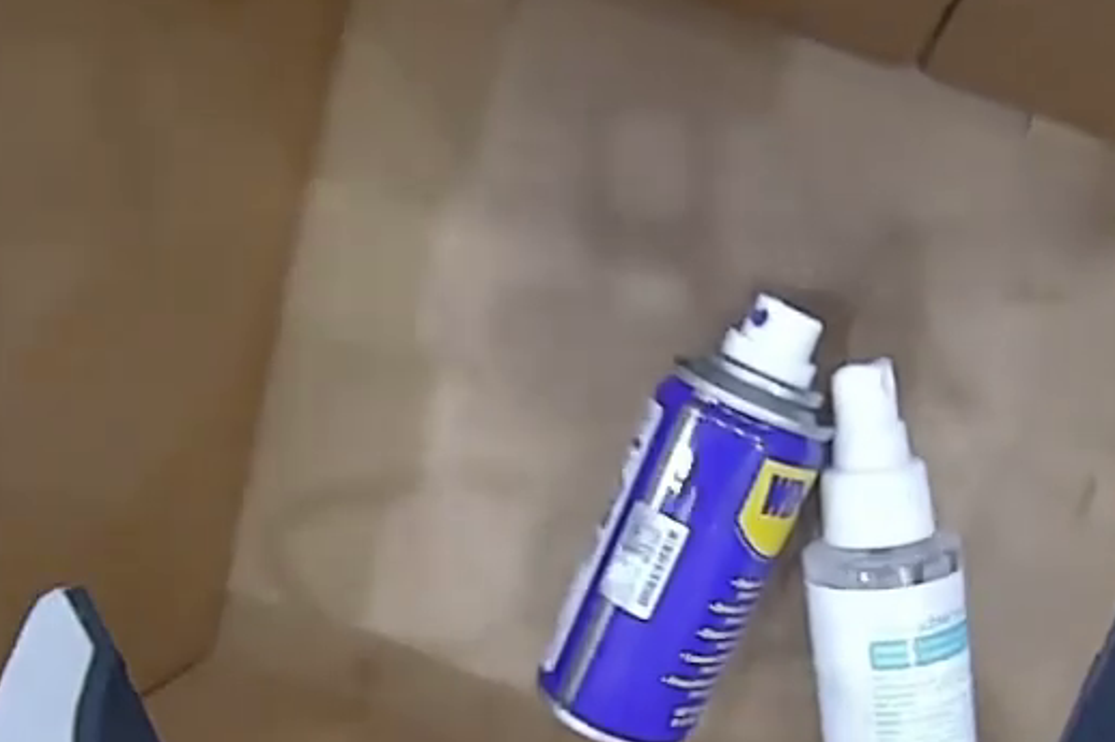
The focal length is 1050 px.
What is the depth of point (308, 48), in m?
0.261
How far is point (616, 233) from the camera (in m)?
0.275
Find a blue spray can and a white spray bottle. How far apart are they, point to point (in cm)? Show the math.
Blue spray can: pixel (692, 536), depth ≈ 24.9 cm
White spray bottle: pixel (896, 687), depth ≈ 25.4 cm
Gap across the image ≈ 6.2 cm
Depth gap = 25.4 − 24.9 = 0.5 cm
Distance = √(gap across the image² + depth gap²) = √(6.2² + 0.5²) = 6.2 cm
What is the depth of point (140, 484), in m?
0.251
